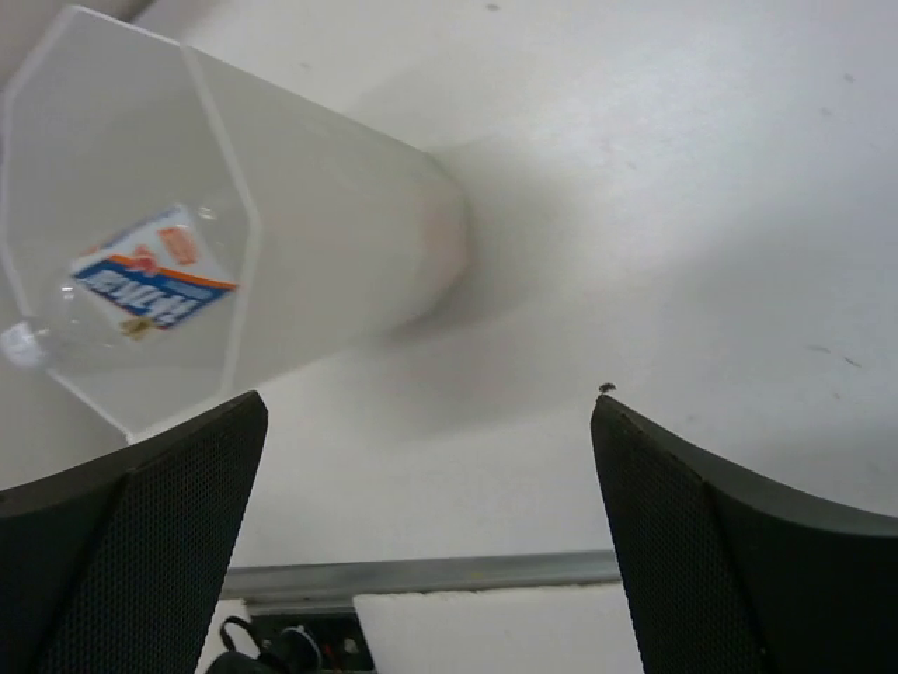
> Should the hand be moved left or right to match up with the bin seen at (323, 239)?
left
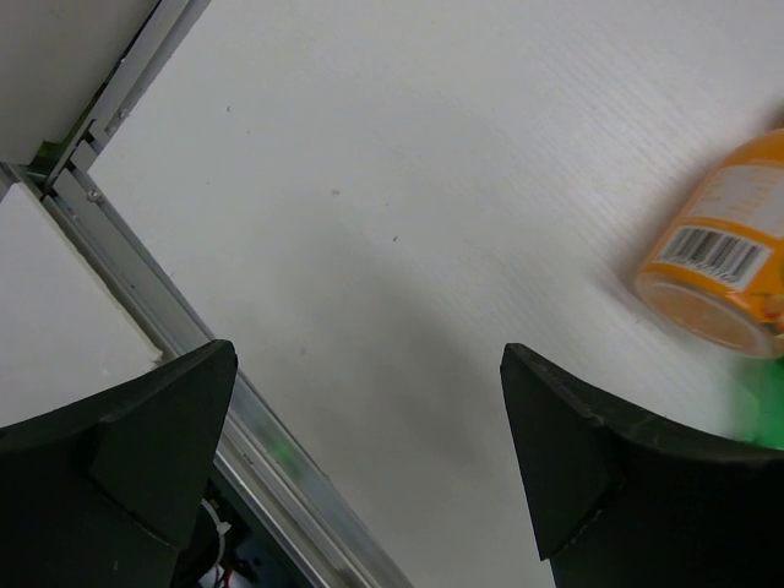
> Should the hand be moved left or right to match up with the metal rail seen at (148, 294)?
left
